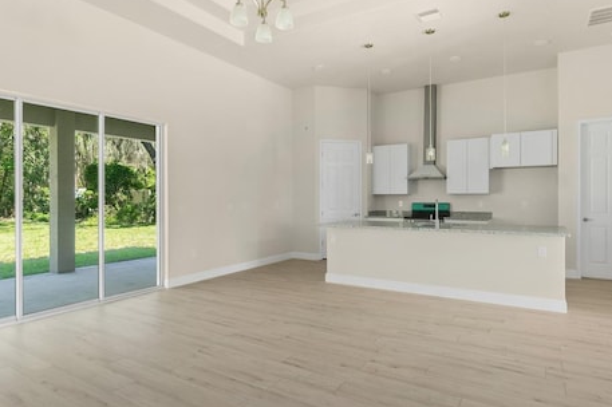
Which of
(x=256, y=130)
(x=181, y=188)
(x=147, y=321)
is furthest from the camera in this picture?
(x=256, y=130)

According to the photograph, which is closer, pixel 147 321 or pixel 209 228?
pixel 147 321

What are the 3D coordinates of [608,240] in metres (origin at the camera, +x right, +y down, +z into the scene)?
(4.57, 0.55, 5.72)

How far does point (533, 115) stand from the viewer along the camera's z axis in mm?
6892

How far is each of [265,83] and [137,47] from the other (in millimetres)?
2744

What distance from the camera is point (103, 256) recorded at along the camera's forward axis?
4.81 meters

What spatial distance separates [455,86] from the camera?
25.1ft

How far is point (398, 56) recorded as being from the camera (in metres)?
6.08

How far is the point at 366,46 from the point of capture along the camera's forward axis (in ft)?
18.4

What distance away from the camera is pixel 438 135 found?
25.7 feet

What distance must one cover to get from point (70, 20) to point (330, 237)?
425 cm

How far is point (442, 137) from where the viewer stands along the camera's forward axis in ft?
25.6

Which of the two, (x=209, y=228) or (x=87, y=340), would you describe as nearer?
(x=87, y=340)

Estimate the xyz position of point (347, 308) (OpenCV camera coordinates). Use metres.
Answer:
(0.48, 1.22, 4.44)

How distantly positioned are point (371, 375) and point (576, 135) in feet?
17.2

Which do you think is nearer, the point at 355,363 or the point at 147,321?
the point at 355,363

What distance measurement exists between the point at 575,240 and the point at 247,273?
17.1 feet

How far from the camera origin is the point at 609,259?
5727 millimetres

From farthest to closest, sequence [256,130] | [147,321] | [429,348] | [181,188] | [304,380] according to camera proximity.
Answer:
[256,130] > [181,188] > [147,321] > [429,348] > [304,380]

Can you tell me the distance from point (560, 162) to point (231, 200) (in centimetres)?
531

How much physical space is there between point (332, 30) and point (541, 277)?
13.0 ft

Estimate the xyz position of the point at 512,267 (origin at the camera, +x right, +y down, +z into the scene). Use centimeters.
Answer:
(244, 75, 451)

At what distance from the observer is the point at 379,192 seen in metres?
8.21
